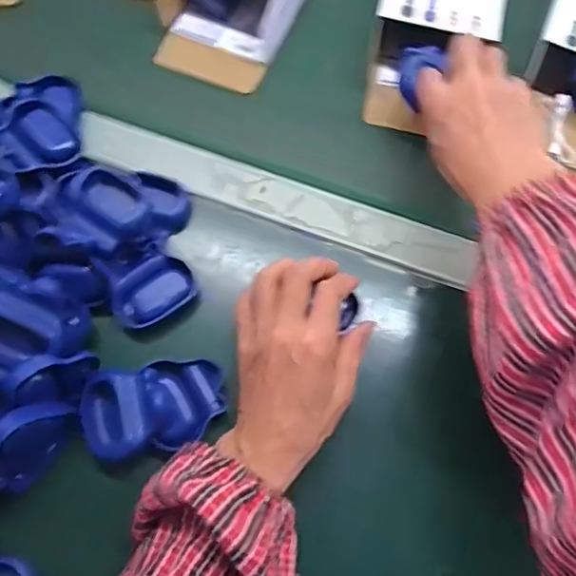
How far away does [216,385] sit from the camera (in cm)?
40.2

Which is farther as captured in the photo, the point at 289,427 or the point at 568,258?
the point at 289,427

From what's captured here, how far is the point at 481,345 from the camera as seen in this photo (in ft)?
1.10

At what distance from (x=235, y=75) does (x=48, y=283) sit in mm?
249

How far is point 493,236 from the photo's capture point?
0.34 meters

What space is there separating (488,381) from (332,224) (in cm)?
17.4

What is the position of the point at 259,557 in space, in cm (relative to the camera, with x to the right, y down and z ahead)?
(-1.5, 14.6, 30.9)

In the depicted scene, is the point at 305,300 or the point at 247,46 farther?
the point at 247,46

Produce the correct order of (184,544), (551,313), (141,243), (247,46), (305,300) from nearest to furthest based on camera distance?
1. (551,313)
2. (184,544)
3. (305,300)
4. (141,243)
5. (247,46)

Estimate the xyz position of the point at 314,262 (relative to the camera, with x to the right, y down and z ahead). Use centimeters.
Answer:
(1.8, -1.7, 39.5)

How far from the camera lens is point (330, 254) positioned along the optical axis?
1.445ft

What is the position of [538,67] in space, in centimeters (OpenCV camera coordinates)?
(20.6, -18.1, 46.8)

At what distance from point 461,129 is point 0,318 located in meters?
0.32

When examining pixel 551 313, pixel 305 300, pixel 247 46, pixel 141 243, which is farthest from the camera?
pixel 247 46

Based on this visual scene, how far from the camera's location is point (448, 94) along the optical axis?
15.27 inches

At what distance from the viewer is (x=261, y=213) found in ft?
1.49

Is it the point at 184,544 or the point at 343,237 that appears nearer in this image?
the point at 184,544

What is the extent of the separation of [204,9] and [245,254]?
236 mm

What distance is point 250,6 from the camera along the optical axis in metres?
0.51

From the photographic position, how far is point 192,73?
20.18 inches

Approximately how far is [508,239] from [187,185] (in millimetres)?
249

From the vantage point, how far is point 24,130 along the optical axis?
0.43m

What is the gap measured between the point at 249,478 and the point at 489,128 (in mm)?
261
